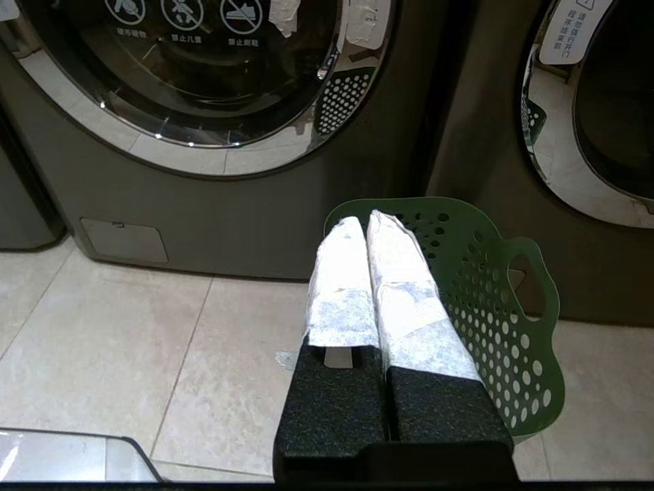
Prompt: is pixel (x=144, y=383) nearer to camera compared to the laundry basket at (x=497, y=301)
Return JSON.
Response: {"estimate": false}

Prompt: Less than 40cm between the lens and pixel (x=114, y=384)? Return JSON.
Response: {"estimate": false}

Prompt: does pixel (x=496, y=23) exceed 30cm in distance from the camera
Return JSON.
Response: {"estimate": true}

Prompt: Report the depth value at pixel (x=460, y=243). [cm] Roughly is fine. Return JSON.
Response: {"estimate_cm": 77}

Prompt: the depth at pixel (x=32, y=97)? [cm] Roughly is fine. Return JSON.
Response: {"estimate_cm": 68}

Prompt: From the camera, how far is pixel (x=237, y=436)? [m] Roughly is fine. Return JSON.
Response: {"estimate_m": 0.76}

